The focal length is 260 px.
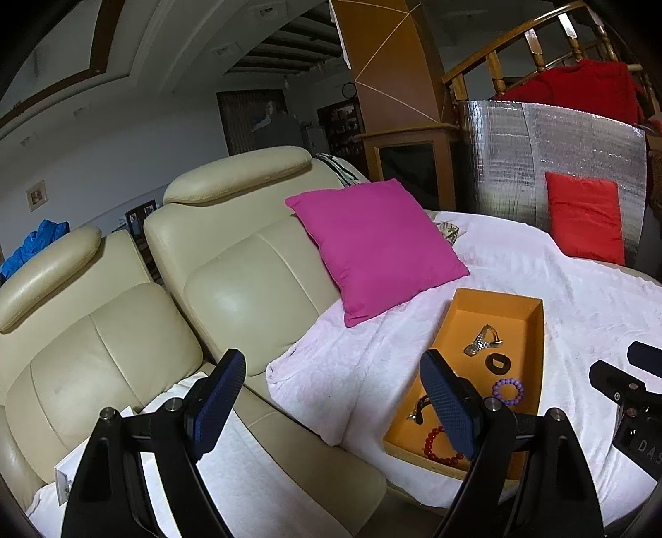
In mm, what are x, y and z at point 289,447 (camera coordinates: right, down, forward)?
(-67, 269, 352)

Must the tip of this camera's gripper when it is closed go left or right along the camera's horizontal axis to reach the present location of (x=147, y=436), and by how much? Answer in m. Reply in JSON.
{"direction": "left", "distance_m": 0.062}

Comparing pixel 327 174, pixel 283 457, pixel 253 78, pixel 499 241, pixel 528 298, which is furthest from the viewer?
pixel 253 78

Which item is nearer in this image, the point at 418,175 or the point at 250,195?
the point at 250,195

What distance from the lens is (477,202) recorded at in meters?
1.077

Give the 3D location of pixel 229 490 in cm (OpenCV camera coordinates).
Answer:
(-14.9, 30.6, 26.1)

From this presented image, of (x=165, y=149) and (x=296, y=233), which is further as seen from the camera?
(x=165, y=149)

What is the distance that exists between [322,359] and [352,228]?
1.036ft

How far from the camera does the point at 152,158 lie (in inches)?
107.64

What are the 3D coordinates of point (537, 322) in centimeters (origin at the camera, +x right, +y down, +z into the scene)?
(40.8, 7.5, 37.2)

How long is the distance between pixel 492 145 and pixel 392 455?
1.255m

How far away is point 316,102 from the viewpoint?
4.437 m

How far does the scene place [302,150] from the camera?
2.685 feet

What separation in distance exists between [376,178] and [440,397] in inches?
47.65

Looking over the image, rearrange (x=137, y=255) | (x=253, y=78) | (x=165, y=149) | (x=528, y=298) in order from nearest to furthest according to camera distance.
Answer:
(x=528, y=298) → (x=137, y=255) → (x=165, y=149) → (x=253, y=78)

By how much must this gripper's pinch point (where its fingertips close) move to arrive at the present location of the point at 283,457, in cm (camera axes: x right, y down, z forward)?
(-7.3, 23.9, 19.9)

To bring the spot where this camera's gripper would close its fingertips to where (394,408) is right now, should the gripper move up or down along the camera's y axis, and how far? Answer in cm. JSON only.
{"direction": "down", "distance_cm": 17.4}

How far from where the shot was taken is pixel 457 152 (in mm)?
964

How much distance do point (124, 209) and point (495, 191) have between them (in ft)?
13.070

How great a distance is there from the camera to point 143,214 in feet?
6.678

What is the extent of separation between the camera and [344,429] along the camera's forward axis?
382 millimetres

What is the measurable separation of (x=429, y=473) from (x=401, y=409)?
0.400ft

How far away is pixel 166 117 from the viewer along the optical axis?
8.799 ft

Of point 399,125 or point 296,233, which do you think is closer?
point 296,233

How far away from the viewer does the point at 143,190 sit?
2.760 m

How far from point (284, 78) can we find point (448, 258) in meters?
5.432

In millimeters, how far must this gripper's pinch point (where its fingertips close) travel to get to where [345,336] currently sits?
433
